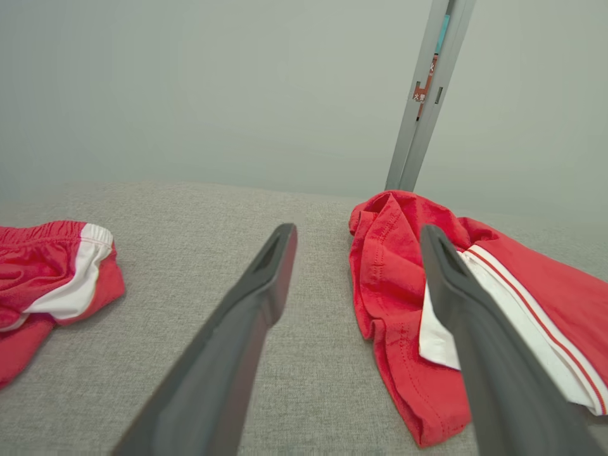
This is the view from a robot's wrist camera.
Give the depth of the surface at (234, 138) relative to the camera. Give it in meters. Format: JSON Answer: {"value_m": 0.672}
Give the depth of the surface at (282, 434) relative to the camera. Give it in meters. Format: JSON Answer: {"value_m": 0.174}
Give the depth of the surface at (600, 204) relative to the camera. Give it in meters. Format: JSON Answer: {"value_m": 0.728}
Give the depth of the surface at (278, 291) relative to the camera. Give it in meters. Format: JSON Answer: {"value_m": 0.084}
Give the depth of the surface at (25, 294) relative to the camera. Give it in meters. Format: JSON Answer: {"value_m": 0.202}
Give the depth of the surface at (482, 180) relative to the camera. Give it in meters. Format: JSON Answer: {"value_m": 0.705}
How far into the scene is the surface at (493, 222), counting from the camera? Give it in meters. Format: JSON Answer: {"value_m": 0.408}
